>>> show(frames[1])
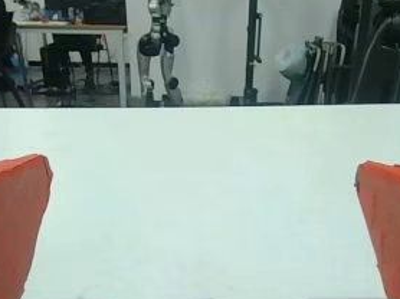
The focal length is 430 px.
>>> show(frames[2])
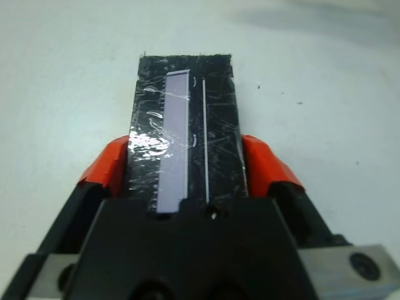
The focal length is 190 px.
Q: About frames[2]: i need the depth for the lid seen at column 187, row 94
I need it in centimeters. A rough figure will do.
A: The camera is 11cm from the lid seen at column 187, row 94.
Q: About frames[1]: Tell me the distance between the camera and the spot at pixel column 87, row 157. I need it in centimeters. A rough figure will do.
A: It's 49cm away.
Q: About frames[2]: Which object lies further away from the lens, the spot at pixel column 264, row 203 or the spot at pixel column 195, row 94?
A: The spot at pixel column 195, row 94 is farther.
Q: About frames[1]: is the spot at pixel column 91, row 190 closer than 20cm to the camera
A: No
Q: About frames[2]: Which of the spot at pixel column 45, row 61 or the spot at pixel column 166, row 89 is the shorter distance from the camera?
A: The spot at pixel column 166, row 89 is closer to the camera.
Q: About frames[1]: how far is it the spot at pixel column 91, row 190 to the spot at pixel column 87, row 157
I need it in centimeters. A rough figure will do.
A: Just about 11cm.
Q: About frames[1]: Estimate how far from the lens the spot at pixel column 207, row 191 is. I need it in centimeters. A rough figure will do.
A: That's 39cm.
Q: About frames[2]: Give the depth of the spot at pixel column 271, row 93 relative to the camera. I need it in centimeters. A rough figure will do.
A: That's 14cm.
